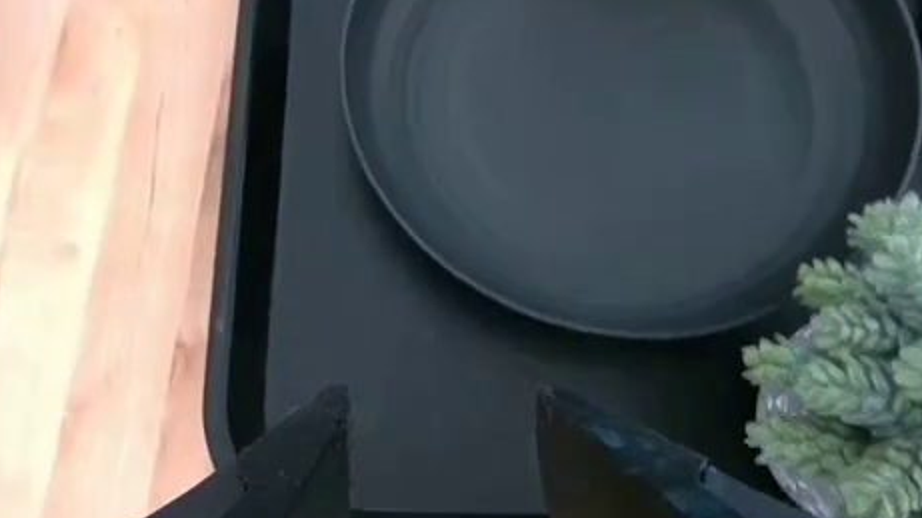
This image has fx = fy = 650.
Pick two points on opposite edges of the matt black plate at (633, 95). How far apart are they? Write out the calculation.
Real span: about 24.1 cm
Opposite edges: (353, 135), (921, 135)
Span in the image = 921 - 353 = 568 px
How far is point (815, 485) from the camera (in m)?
0.23
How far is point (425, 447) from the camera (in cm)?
27.8
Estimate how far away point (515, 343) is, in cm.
28.8
